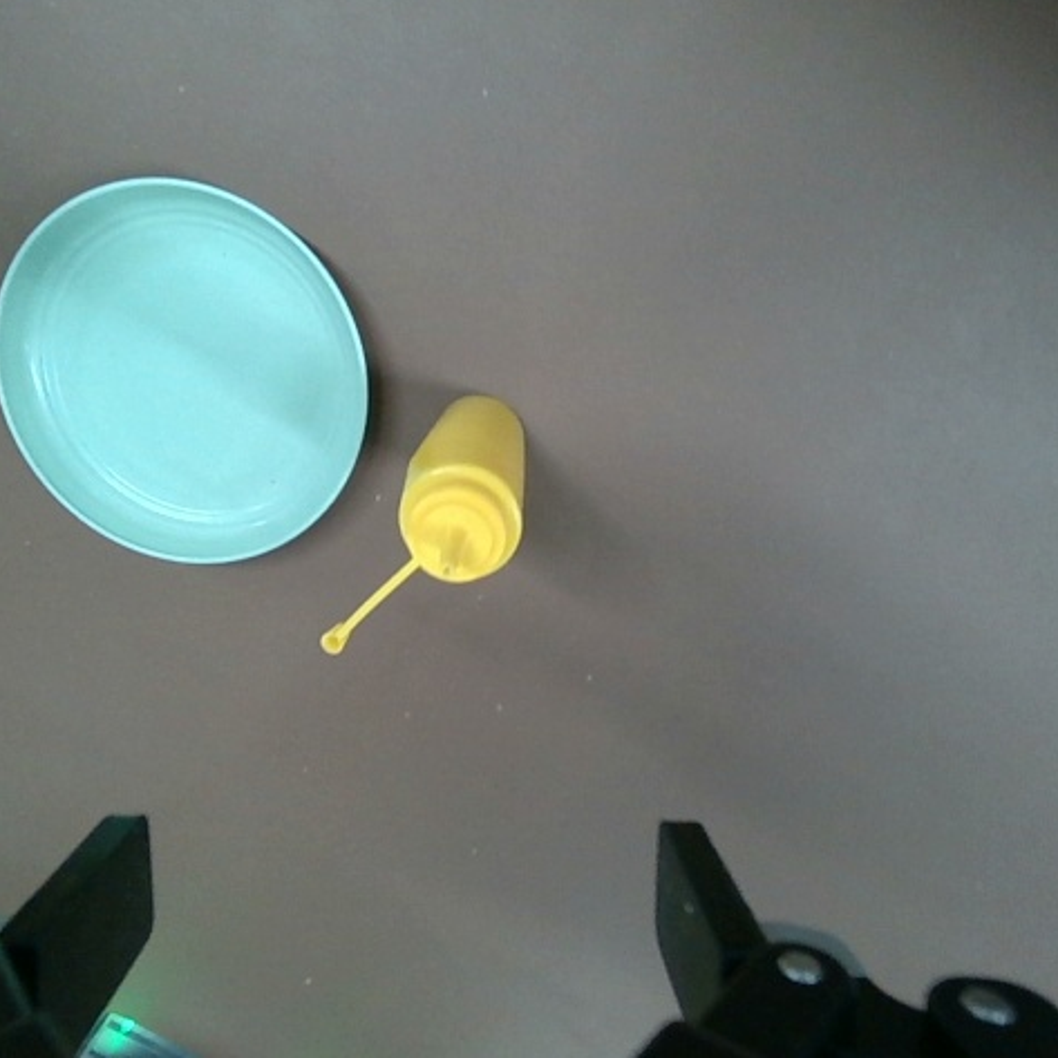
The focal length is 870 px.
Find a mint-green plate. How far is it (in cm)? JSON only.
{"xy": [177, 352], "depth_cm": 46.0}
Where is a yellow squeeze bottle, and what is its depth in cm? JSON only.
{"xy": [459, 508], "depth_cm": 32.2}
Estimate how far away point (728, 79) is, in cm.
39.7
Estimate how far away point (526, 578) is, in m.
0.492
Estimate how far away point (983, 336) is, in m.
0.424
